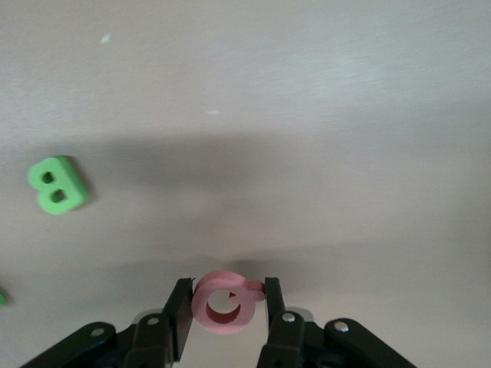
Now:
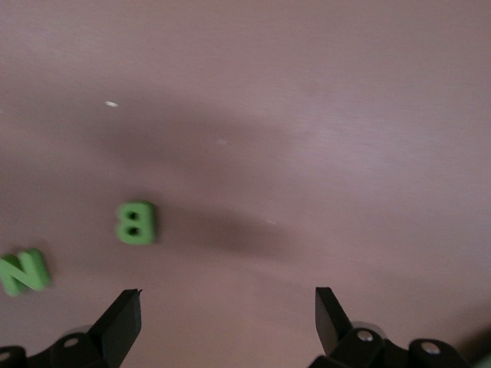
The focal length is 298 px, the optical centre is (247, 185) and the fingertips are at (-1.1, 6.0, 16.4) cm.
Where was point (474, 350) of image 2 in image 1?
out of view
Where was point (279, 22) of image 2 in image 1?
out of view
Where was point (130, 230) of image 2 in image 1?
[53, 196]
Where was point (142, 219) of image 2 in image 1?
[60, 177]
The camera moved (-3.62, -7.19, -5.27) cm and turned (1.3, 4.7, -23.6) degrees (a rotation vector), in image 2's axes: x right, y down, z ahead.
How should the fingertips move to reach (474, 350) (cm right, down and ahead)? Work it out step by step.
Match in image 1: out of view, so can't triangulate
Depth by eye ≈ 24.0 cm
Right of the camera ≈ 18.5 cm
Down from the camera ≈ 13.5 cm
From the fingertips = (right, down, depth) - fingertips = (18.5, 13.5, 24.0) - (-1.1, 6.0, 16.4) = (19.6, 7.5, 7.6) cm
Would closing now pinch that exact spot? no
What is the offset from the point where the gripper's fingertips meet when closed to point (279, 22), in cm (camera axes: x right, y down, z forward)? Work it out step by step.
Match in image 1: out of view, so can't triangulate
Depth by eye ≈ 19.7 cm
Right of the camera ≈ 2.2 cm
Down from the camera ≈ -10.9 cm
From the fingertips = (right, down, depth) - fingertips = (2.2, -10.9, 19.7) - (-1.1, 6.0, 16.4) = (3.3, -16.9, 3.3) cm
Would closing now pinch that exact spot? no
